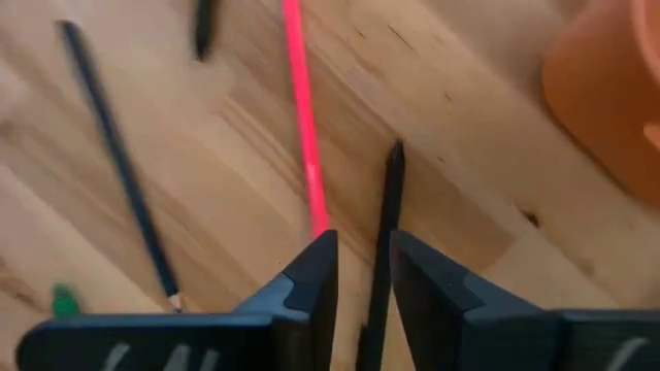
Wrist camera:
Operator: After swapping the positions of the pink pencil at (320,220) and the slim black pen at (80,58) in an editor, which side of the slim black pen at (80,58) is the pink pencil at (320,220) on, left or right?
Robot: left
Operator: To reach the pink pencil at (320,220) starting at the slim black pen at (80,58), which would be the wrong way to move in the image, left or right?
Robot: left
